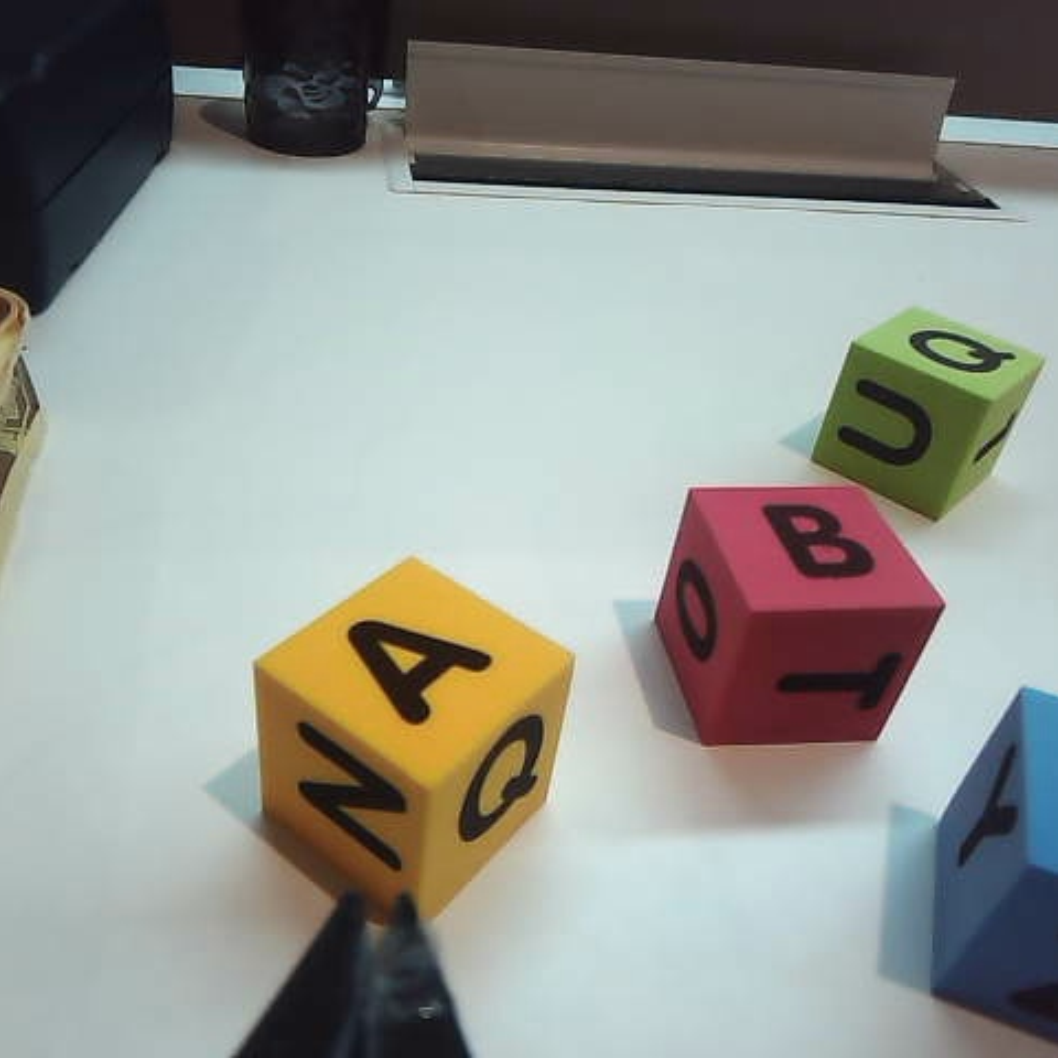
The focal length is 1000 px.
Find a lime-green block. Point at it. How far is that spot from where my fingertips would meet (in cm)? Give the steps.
Where the fingertips would meet: pixel (374, 932), depth ≈ 9.5 cm
Lime-green block: pixel (922, 406), depth ≈ 34.7 cm
Ahead = object depth − fingertip depth = 34.7 − 9.5 = 25.2 cm
Right of the fingertips ≈ 16.4 cm
Down from the fingertips ≈ -8.1 cm
Total distance = √(ahead² + right² + down²) = √(25.2² + 16.4² + (-8.1)²) = 31.1 cm
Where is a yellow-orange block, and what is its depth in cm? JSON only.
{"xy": [413, 730], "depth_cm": 19.8}
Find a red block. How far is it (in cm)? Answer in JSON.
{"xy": [796, 611], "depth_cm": 23.9}
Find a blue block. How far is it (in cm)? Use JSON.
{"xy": [1054, 867], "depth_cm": 18.7}
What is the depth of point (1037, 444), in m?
0.409
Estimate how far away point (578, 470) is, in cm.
36.7
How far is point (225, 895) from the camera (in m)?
0.222
